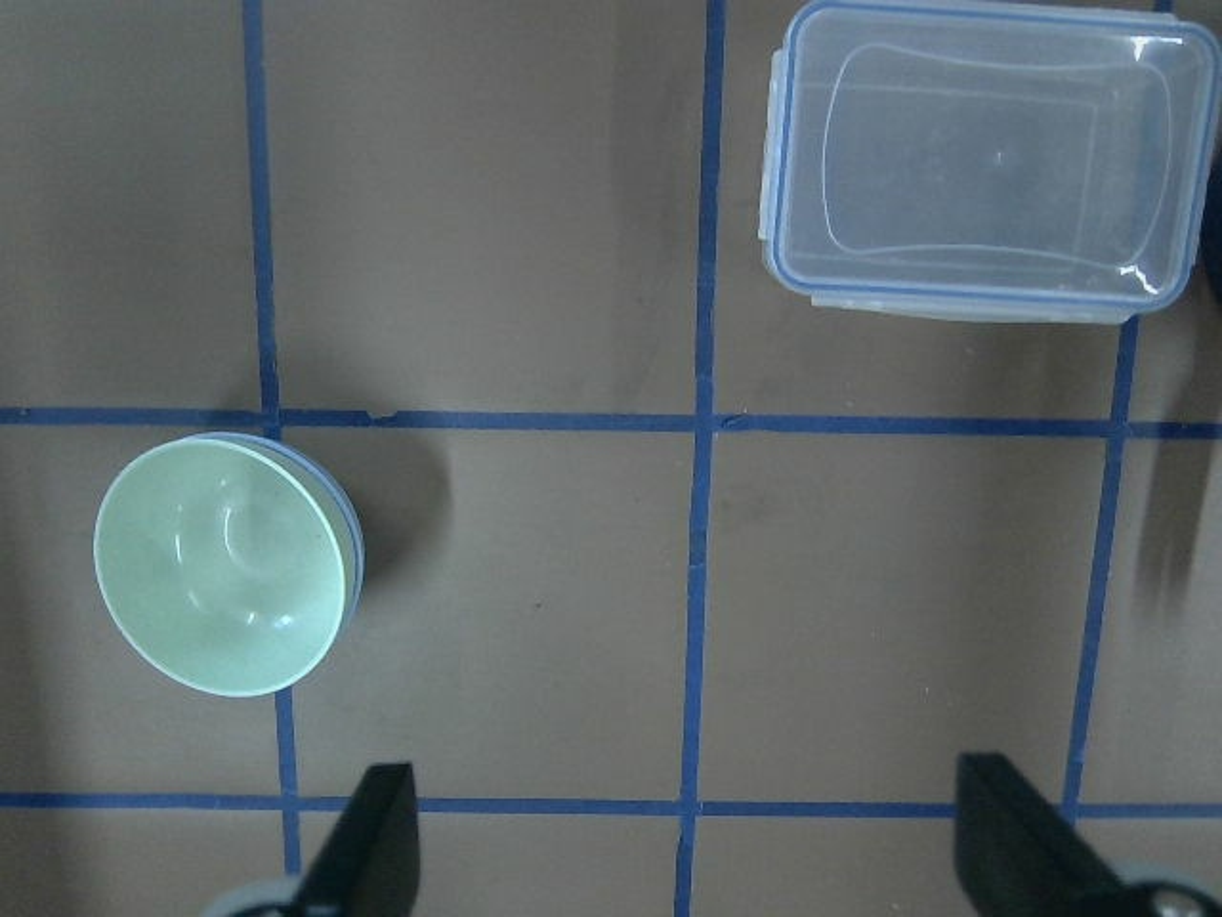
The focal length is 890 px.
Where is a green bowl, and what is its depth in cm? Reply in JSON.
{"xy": [226, 539], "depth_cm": 50.1}
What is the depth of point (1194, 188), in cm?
40.7
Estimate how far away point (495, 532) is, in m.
0.515
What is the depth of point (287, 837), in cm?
54.9
